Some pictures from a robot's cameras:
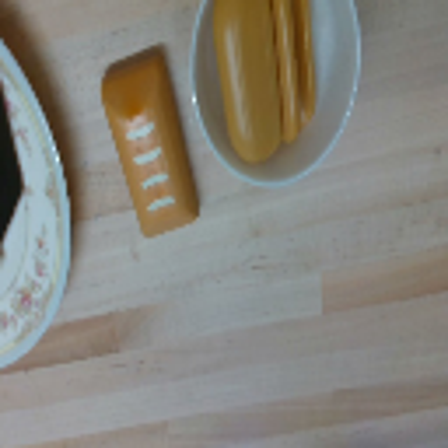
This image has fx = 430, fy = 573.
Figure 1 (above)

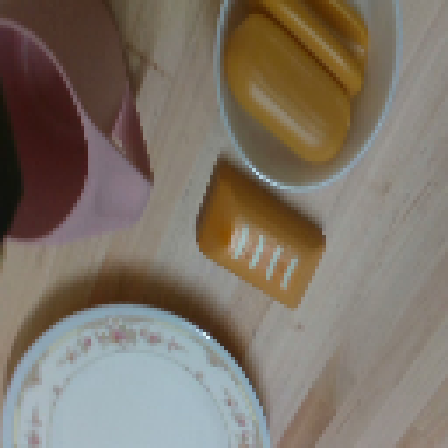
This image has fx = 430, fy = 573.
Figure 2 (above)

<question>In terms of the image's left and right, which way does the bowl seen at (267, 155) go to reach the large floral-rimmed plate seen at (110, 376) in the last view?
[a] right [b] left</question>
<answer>[b]</answer>
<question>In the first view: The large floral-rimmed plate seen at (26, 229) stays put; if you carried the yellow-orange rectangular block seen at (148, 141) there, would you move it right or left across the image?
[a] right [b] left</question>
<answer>[b]</answer>
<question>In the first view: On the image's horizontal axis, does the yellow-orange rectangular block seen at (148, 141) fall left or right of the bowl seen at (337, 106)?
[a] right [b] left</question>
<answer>[b]</answer>
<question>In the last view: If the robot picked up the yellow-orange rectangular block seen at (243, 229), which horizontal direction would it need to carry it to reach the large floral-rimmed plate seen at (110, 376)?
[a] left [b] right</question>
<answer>[a]</answer>
